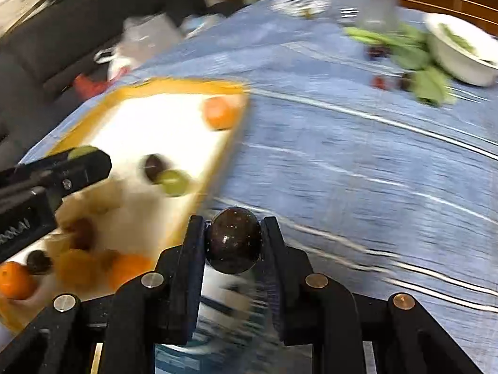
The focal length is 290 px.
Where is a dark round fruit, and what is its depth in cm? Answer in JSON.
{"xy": [234, 245], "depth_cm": 10.9}
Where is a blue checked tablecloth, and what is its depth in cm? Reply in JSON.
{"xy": [399, 173], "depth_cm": 23.0}
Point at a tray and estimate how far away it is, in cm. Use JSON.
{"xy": [228, 142], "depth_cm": 24.6}
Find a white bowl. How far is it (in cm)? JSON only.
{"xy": [468, 54], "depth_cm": 25.5}
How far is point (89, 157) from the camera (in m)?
0.161
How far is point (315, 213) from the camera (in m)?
0.221
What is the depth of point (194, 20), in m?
1.054
